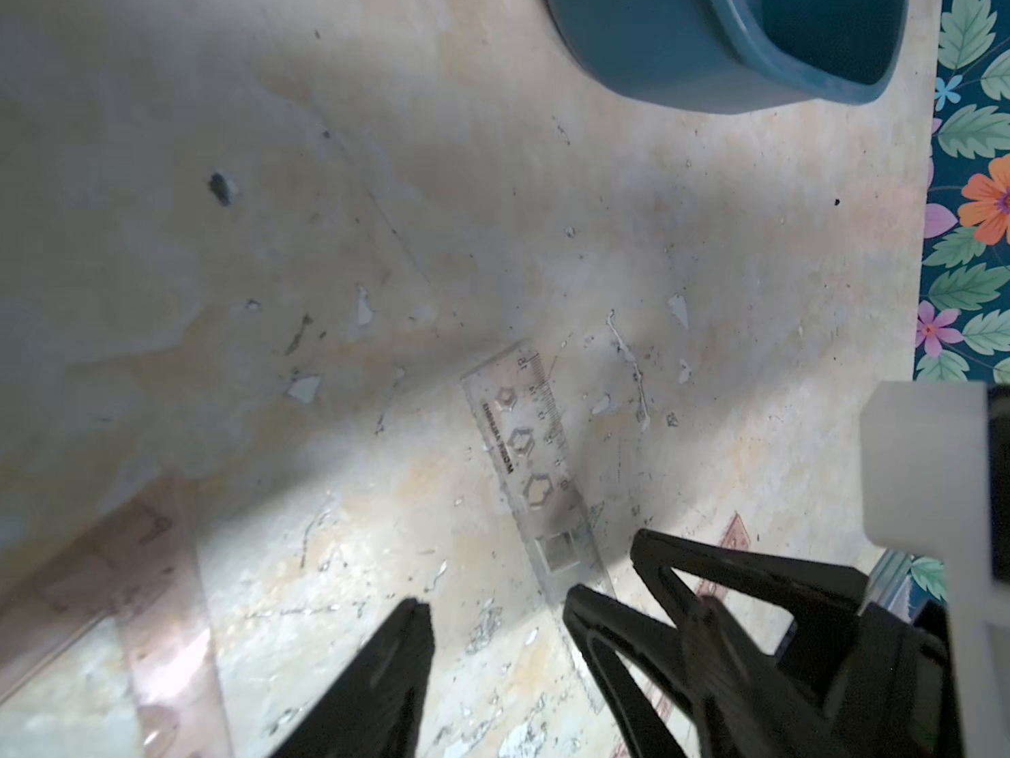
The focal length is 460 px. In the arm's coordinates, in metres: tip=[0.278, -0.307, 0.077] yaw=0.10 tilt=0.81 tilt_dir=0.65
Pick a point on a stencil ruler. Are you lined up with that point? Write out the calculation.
Stencil ruler: pixel (509, 395)
Spot straight below the gripper: (428, 519)
Error right in the picture ≈ 0.030 m
Error up in the picture ≈ 0.033 m
Picture right, in the arm's axes = (cos(yaw), sin(yaw)) = (cos(0.10), sin(0.10)) = (0.995, 0.100)
Picture up, in the arm's axes = (-sin(yaw), cos(yaw)) = (-0.100, 0.995)
Move = error right × picture right + error up × picture up = 0.030 × (0.995, 0.100) + 0.033 × (-0.100, 0.995) = (0.027, 0.036) m
Goal = tip + move = (0.278, -0.307) + (0.027, 0.036) = (0.305, -0.271) m
Distance to move = √(0.027² + 0.036²) = 0.045 m
Lined up (within 0.02 m)? 0.045 ≥ 0.02, so no
